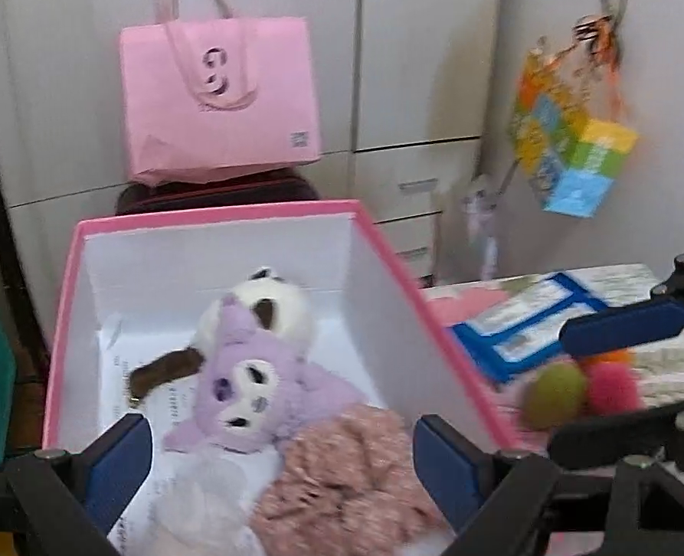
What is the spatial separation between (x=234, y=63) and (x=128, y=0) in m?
0.217

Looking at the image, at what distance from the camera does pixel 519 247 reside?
1275 mm

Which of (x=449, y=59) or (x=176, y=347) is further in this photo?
(x=449, y=59)

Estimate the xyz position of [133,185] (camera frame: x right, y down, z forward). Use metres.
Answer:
(-0.369, -0.168, 0.967)

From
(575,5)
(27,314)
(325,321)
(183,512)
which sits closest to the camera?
(183,512)

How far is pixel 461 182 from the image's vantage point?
1359 mm

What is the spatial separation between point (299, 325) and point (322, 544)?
5.98 inches

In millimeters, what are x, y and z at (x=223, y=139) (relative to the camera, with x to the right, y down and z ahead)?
(-188, -224, 892)

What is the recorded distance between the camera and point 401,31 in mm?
1081

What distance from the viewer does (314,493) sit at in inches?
11.78

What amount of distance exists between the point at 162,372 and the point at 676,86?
0.861 m

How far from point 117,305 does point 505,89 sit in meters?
1.067

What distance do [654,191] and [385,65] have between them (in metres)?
0.577

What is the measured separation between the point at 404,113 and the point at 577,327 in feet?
3.389

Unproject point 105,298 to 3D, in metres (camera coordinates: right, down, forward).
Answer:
(-0.176, 0.015, 0.401)

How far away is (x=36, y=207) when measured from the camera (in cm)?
95.0

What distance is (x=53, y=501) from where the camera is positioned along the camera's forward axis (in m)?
0.076

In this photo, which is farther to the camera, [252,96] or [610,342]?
[252,96]

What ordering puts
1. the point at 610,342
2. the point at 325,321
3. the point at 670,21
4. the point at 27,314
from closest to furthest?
the point at 610,342 < the point at 325,321 < the point at 670,21 < the point at 27,314

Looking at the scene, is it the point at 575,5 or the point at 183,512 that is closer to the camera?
the point at 183,512

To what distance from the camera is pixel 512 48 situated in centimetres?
116.0

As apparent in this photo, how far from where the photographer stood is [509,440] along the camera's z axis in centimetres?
24.9

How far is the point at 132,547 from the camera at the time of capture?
28.1 centimetres
